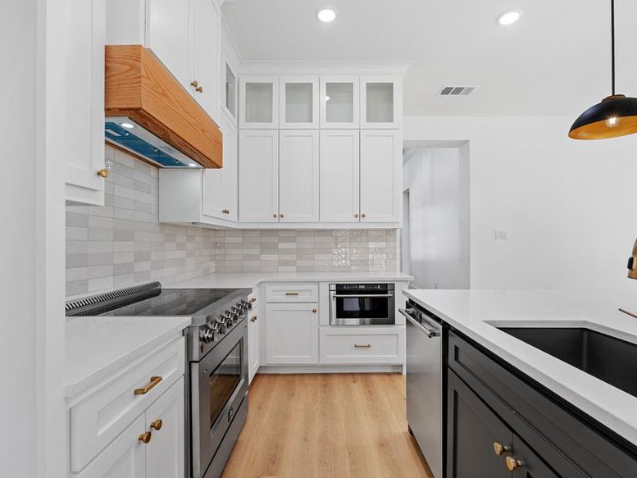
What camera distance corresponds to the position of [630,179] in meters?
4.39

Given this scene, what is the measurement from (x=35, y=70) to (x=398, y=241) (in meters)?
3.26

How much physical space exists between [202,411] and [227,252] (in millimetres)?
2280

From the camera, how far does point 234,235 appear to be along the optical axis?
353 centimetres

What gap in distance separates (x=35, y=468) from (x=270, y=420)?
176cm

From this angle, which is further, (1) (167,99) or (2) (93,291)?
(2) (93,291)

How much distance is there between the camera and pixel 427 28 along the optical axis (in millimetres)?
2578

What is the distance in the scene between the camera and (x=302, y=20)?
2497mm

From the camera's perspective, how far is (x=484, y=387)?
3.60 ft

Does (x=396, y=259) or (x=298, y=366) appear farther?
(x=396, y=259)

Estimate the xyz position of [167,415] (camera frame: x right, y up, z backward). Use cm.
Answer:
(-51, -60, -116)

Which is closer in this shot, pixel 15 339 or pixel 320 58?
pixel 15 339

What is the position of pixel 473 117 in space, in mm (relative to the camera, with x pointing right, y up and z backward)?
(1997, 1563, -4373)

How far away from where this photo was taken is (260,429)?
213 centimetres

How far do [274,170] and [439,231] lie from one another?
135 inches

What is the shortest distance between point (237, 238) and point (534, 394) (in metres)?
3.05

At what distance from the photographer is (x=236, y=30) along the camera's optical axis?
2642mm

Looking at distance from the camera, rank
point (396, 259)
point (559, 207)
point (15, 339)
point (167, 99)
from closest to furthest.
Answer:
point (15, 339) → point (167, 99) → point (396, 259) → point (559, 207)

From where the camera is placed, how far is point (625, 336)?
107 centimetres

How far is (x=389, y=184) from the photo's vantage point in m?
3.16

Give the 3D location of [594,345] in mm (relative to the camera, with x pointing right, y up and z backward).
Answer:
(978, -377, -1198)

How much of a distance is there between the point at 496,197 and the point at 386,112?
6.99 ft

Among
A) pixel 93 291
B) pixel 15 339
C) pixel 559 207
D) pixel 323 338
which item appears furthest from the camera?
pixel 559 207
